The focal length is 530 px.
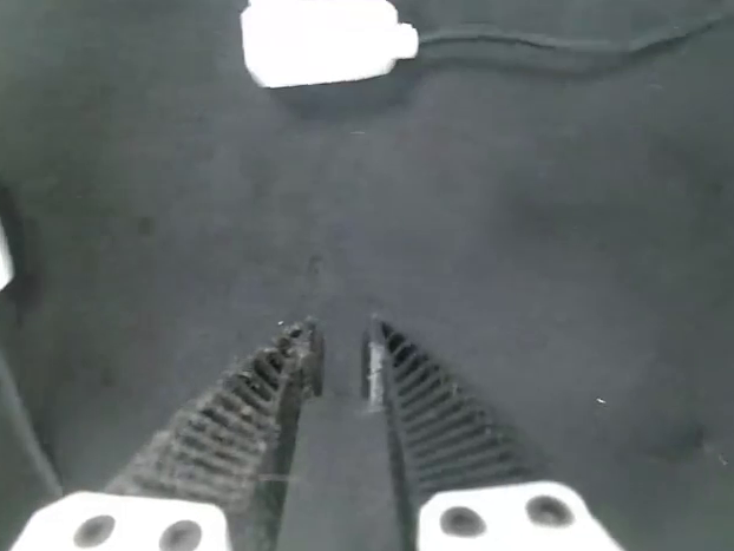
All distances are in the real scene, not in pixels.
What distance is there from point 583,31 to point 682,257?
99mm

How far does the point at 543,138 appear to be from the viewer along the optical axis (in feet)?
0.690

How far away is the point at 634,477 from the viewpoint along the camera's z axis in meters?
0.241

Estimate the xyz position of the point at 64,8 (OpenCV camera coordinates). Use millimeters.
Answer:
(-112, -99, 195)

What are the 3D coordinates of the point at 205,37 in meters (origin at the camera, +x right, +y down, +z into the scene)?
(-0.060, -0.089, 0.199)

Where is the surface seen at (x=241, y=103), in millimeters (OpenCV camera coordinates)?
(-48, -66, 204)

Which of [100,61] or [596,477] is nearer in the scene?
[100,61]

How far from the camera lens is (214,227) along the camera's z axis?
21.3cm

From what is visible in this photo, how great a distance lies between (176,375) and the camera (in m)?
0.224

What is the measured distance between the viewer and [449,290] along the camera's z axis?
221mm

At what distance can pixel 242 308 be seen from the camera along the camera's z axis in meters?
0.219

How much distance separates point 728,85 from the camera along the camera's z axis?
0.208 m

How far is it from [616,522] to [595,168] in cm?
15.7

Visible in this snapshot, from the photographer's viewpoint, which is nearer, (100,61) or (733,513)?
(100,61)

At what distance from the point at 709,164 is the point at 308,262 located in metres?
0.164

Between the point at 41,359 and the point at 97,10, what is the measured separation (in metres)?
0.139

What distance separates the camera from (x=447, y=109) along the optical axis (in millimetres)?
207

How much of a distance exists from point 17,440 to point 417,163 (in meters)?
0.204

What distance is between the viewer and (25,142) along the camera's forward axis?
204mm

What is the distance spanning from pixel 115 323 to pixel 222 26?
0.124 metres

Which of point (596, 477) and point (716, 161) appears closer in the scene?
point (716, 161)
